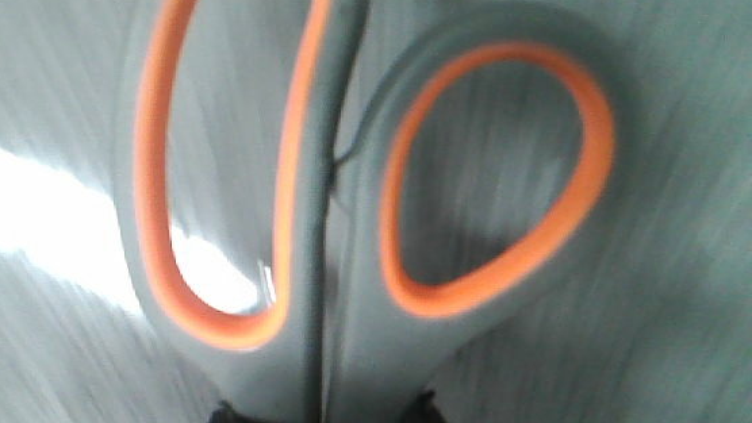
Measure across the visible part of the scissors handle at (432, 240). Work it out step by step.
True span ~ 3.3 cm
Edges: (341, 166), (516, 308)
Span in the image = sqrt((516 - 341)**2 + (308 - 166)**2) = 225 px
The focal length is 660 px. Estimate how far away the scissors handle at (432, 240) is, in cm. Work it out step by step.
Distance from the camera = focal length * true span / span in the image = 660 * 3.3 / 225 = 9.7 cm
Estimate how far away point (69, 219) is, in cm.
15.8
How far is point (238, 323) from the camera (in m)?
0.099
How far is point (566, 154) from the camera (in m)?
0.152
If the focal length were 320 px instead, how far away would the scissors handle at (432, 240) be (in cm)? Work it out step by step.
Distance from the camera = focal length * true span / span in the image = 320 * 3.3 / 225 = 4.7 cm
